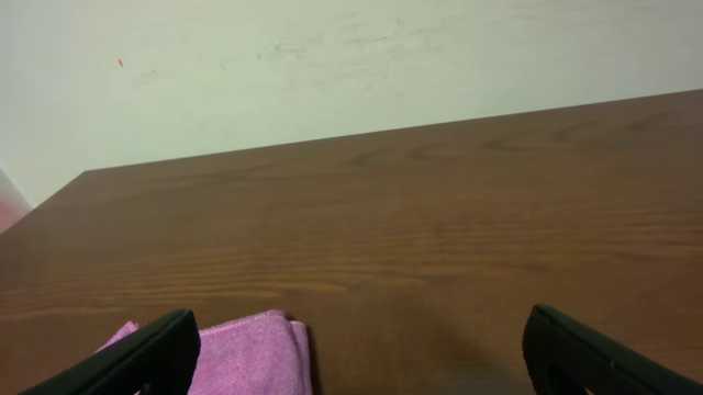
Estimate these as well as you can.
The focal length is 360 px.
direct distance the point at (21, 271)–the point at (357, 114) (mm): 508
direct distance the point at (291, 78)–the point at (665, 222) (mm): 519
direct distance the point at (91, 82)–the point at (674, 249) (mm): 818
the point at (291, 78) distance from viewpoint (mm): 585
the point at (21, 271) distance from viewpoint (mm): 430
closer to viewer the point at (665, 222) vs the point at (357, 114): point at (665, 222)
the point at (91, 82) depth (mm): 599
